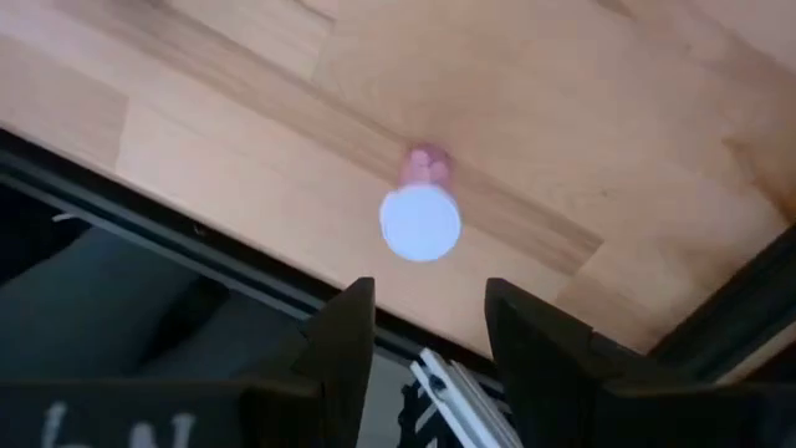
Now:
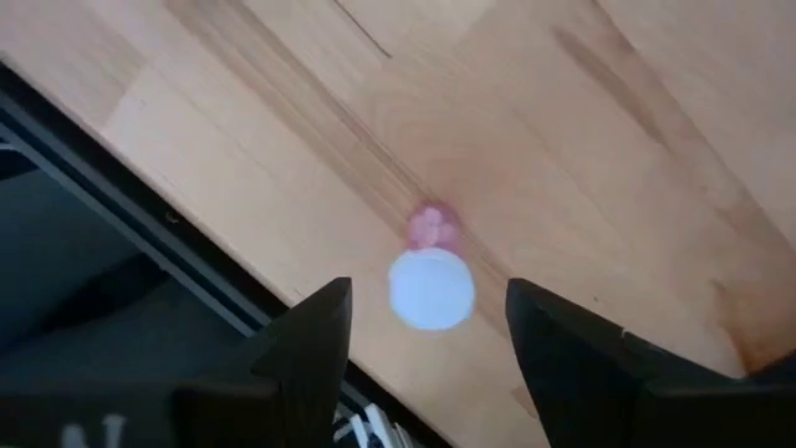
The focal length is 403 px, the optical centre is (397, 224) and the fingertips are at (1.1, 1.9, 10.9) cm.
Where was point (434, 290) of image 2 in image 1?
[421, 221]
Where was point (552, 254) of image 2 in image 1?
[549, 161]
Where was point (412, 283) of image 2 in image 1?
[399, 221]
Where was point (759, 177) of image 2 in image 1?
[744, 14]
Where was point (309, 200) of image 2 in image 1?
[310, 181]
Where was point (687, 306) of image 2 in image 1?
[704, 175]
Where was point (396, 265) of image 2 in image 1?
[383, 209]
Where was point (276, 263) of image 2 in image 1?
[303, 248]
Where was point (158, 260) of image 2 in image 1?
[215, 277]
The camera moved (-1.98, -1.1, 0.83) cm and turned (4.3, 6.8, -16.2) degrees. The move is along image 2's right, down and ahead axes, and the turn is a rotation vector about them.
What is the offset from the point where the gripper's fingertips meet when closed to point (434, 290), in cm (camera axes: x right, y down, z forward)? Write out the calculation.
Same point in image 1: (421, 221)
Lens distortion: small
With the camera's turn undone = (421, 221) rotated by (-4.3, -6.8, 16.2) degrees = (369, 251)
Shift in x = 369 − 434 = -65 px
Pixels from centre = 369 − 397 = -28 px
Depth = (focal length × move right − pixels from centre × move ahead) ÷ shift = (403 × (-1.98) − (-28) × 0.83) ÷ (-65) = (-797.94 − (-23.24)) ÷ (-65) = -774.7 ÷ (-65) = 11.9 cm
Right of the camera = (x − centre x) × depth ÷ focal length = (434 − 397) × 11.9 ÷ 403 = 1.1 cm
Down from the camera = (y − centre y) × depth ÷ focal length = (290 − 224) × 11.9 ÷ 403 = 1.9 cm
Offset = (right, down, depth) − fingertips = (1.1, 1.9, 11.9) − (1.1, 1.9, 10.9) = (0.0, 0.0, 1.0) cm
Would closing now pinch that exact spot? maybe
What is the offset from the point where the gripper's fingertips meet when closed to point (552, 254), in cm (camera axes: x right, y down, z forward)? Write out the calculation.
Same point in image 1: (549, 161)
Lens distortion: small
With the camera's turn undone = (549, 161) rotated by (-4.3, -6.8, 16.2) degrees = (503, 229)
Shift in x = 503 − 552 = -49 px
Pixels from centre = 503 − 397 = 106 px
Depth = (focal length × move right − pixels from centre × move ahead) ÷ shift = (403 × (-1.98) − 106 × 0.83) ÷ (-49) = (-797.94 − 87.98) ÷ (-49) = -885.92 ÷ (-49) = 18.1 cm
Right of the camera = (x − centre x) × depth ÷ focal length = (552 − 397) × 18.1 ÷ 403 = 7.0 cm
Down from the camera = (y − centre y) × depth ÷ focal length = (254 − 224) × 18.1 ÷ 403 = 1.3 cm
Offset = (right, down, depth) − fingertips = (7.0, 1.3, 18.1) − (1.1, 1.9, 10.9) = (5.9, -0.6, 7.2) cm
Would closing now pinch that exact spot? no
